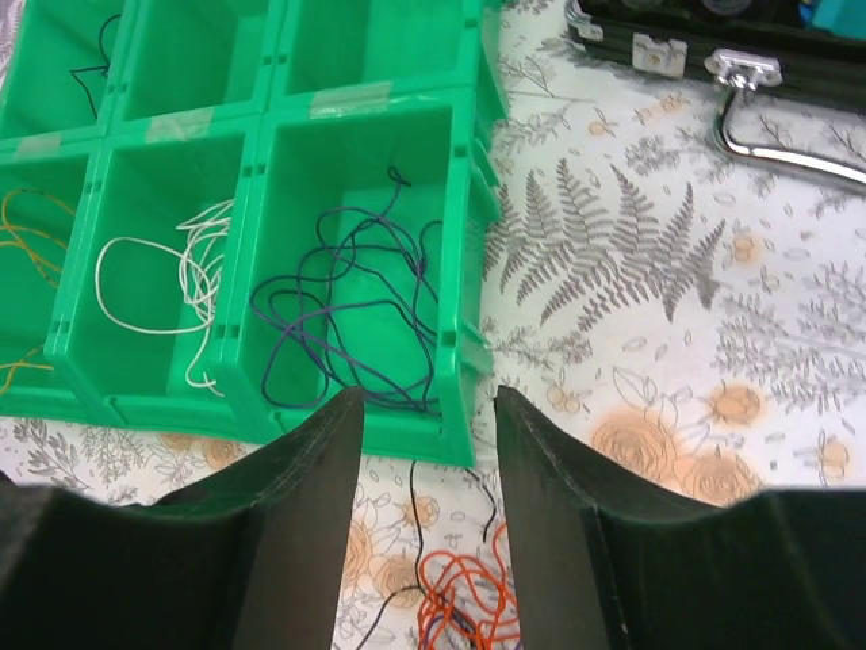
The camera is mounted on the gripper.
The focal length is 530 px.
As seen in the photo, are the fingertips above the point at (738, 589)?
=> yes
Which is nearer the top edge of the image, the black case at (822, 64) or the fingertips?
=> the black case at (822, 64)
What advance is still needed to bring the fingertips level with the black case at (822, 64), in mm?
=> approximately 176 mm
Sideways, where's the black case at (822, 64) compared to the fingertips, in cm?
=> right 18.4 cm
